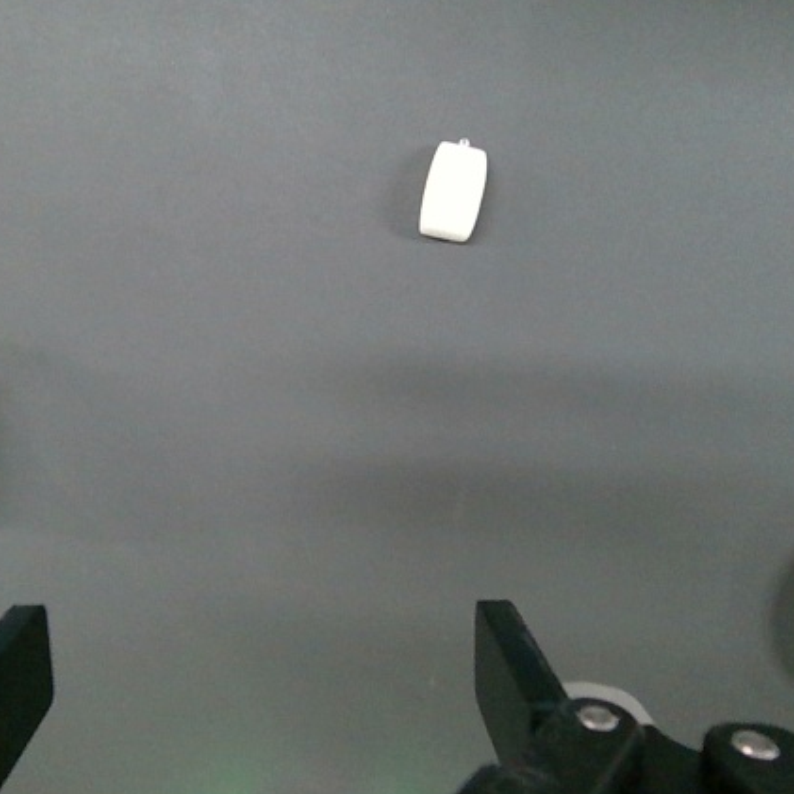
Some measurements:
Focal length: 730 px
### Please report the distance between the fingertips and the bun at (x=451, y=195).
38.2 cm.

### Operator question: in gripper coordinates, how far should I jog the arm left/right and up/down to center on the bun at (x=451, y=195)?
10.3 cm right / 15.2 cm up.

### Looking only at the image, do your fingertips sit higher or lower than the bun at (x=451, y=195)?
Lower.

